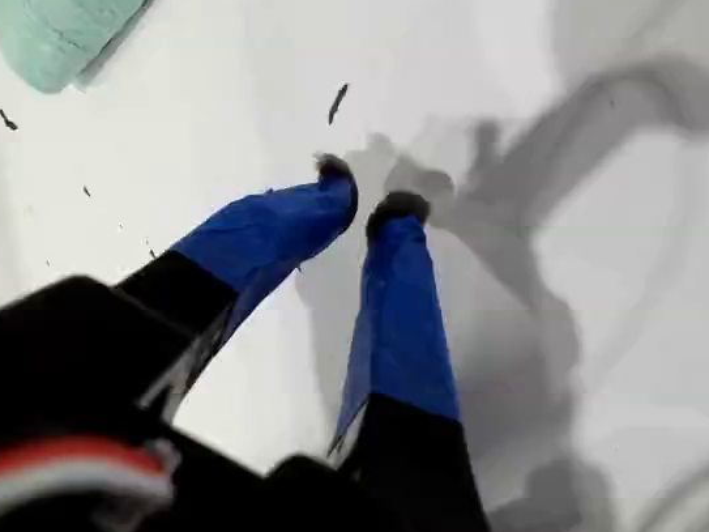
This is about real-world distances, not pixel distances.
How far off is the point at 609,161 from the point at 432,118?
4.4cm

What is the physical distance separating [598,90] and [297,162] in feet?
0.267

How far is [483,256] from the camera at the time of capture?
0.535ft

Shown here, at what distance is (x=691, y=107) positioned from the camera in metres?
0.131

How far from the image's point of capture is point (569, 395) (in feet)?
0.534

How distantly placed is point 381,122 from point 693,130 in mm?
73

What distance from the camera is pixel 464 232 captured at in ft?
0.536

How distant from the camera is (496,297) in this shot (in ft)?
0.542

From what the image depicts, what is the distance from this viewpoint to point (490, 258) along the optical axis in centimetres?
16.3

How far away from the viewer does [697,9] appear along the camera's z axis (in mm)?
126

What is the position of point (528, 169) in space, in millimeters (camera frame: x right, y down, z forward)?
(41, -23, 152)

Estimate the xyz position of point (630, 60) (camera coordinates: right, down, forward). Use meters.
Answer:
(0.058, -0.043, 0.135)

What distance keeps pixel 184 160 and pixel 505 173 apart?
0.101 m

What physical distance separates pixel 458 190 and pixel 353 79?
0.040 metres

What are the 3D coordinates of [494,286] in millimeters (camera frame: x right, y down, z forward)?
(36, 5, 165)

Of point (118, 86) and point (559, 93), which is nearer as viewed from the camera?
point (559, 93)

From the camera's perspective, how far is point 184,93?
0.196m

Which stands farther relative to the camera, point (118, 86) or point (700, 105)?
point (118, 86)

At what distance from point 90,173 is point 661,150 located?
179 millimetres

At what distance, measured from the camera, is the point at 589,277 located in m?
0.153

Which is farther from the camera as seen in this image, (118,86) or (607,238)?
(118,86)
